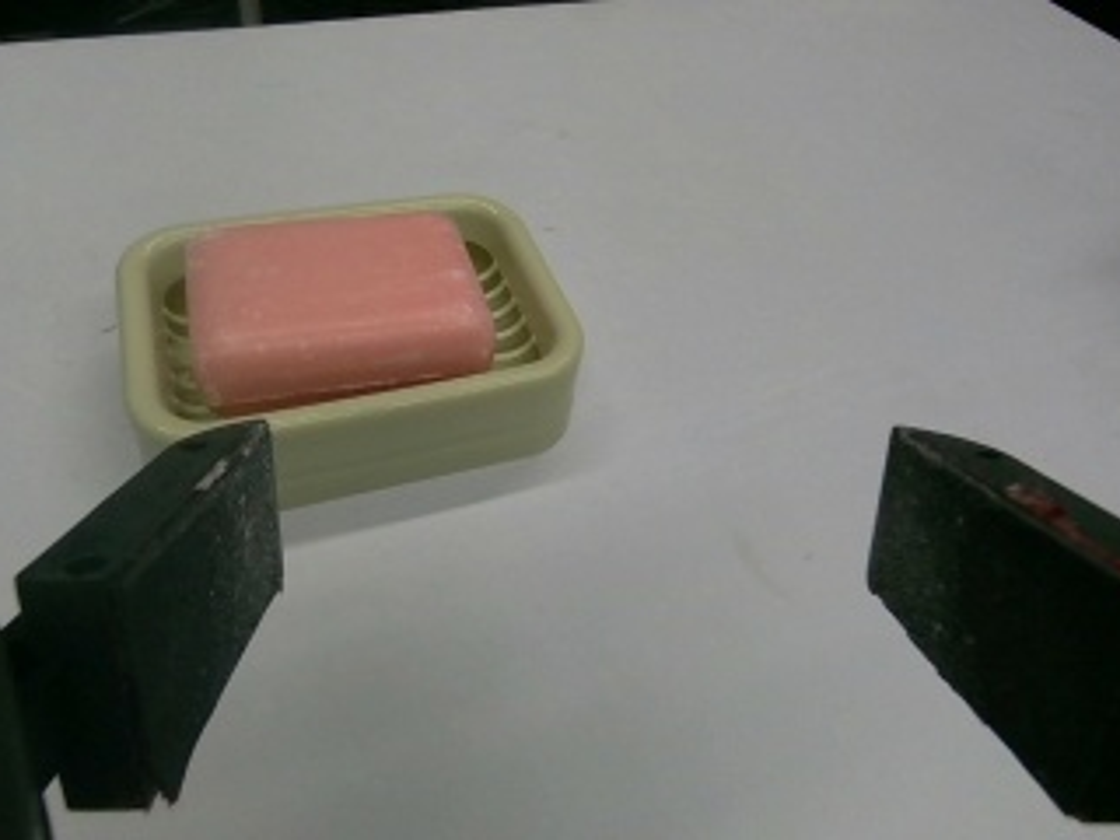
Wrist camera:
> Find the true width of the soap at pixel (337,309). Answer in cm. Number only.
7.3
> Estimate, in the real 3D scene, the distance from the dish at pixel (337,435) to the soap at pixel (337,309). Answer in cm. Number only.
3.2
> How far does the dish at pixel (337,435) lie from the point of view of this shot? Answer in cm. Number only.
19.2
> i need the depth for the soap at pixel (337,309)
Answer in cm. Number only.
19.3
